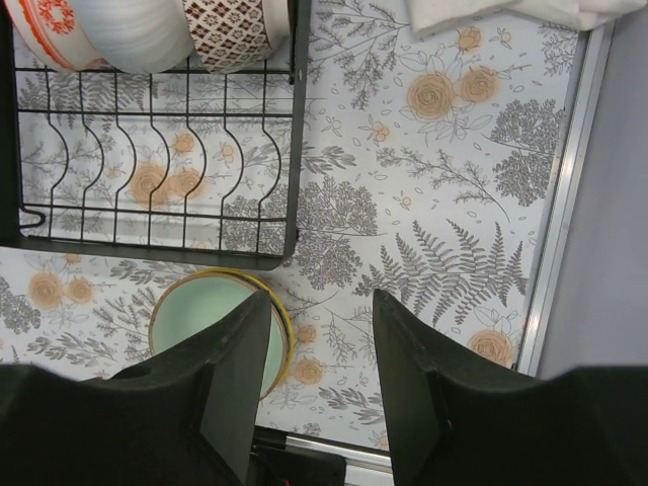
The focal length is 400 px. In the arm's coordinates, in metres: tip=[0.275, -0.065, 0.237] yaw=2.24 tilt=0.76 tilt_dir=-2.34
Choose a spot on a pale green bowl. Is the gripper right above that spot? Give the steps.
Pale green bowl: pixel (200, 299)
Where the gripper would land: (355, 238)
Error right in the picture ~ -0.130 m
Error up in the picture ~ -0.050 m
Picture right, in the arm's axes = (cos(yaw), sin(yaw)) = (cos(2.24), sin(2.24)) = (-0.620, 0.784)
Picture up, in the arm's axes = (-sin(yaw), cos(yaw)) = (-0.784, -0.620)
Move = error right * picture right + error up * picture up = -0.130 * (-0.620, 0.784) + (-0.050) * (-0.784, -0.620) = (0.120, -0.071) m
Goal = tip + move = (0.275, -0.065) + (0.120, -0.071) = (0.395, -0.136) m
Distance to move = sqrt(0.120**2 + (-0.071)**2) = 0.139 m
Lined up (within 0.02 m)? 0.139 >= 0.02, so no
